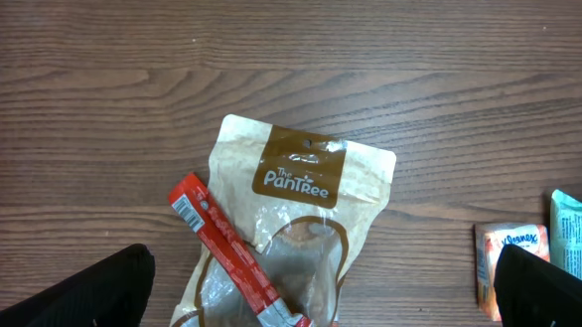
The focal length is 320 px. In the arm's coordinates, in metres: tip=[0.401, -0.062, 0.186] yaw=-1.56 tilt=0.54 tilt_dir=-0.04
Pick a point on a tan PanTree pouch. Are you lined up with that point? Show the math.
Tan PanTree pouch: pixel (299, 187)
Going straight down, the gripper lands at: (311, 209)
Error right in the image ~ -0.010 m
Error up in the image ~ 0.016 m
Image right, in the arm's axes = (cos(yaw), sin(yaw)) = (cos(-1.56), sin(-1.56)) = (0.011, -1.000)
Image up, in the arm's axes = (-sin(yaw), cos(yaw)) = (1.000, 0.011)
Move = error right * image right + error up * image up = -0.010 * (0.011, -1.000) + 0.016 * (1.000, 0.011) = (0.016, 0.010) m
Target = tip + move = (0.401, -0.062) + (0.016, 0.010) = (0.417, -0.052) m
Distance to move = sqrt(0.016**2 + 0.010**2) = 0.019 m
Lined up (within 0.02 m)? 0.019 < 0.02, so yes
